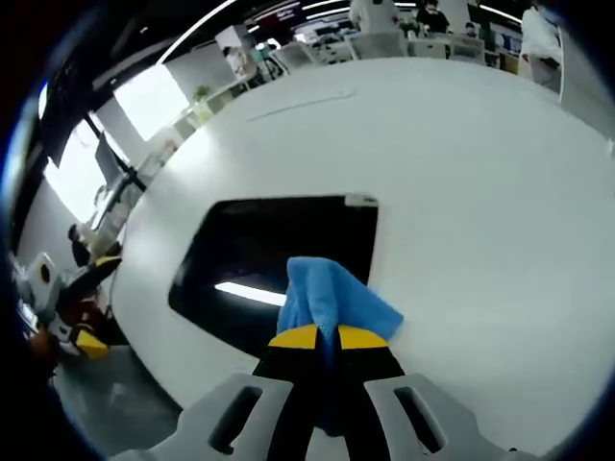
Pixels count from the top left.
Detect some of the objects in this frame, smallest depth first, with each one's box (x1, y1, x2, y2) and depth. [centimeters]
- computer monitor: [168, 194, 379, 357]; 17.7 cm
- green potted plant: [193, 85, 211, 125]; 277.5 cm

